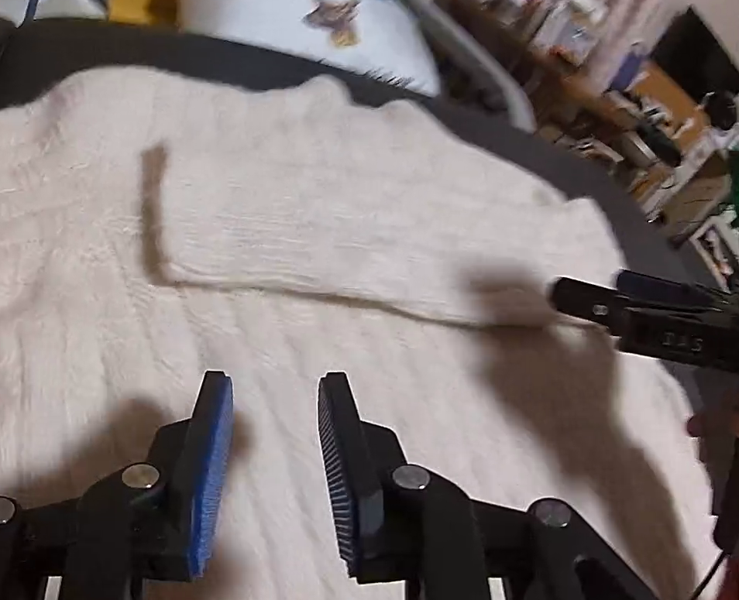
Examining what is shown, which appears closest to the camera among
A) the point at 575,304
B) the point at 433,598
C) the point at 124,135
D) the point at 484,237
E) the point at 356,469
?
the point at 433,598

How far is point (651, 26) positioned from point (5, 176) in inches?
95.34

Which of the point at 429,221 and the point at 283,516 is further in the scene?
the point at 429,221

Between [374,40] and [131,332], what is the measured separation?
763 mm

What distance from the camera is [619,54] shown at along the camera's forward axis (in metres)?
1.411

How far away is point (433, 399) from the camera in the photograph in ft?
0.680

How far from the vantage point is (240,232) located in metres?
0.189

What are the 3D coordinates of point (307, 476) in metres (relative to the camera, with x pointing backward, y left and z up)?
(-0.153, 0.019, -0.060)

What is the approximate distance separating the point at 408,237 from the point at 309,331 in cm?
9.4

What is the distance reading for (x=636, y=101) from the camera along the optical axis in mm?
1592

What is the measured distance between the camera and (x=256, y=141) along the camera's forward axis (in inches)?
9.84

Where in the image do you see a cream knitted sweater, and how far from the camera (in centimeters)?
[285,337], 18.3 centimeters

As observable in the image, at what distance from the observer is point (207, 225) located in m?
0.182

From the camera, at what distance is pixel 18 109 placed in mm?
169

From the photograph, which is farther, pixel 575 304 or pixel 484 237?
pixel 484 237

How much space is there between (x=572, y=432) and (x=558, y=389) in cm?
2.8

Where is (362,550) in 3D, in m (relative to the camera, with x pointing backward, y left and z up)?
(-0.071, -0.001, -0.041)

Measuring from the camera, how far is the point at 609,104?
127.1 cm
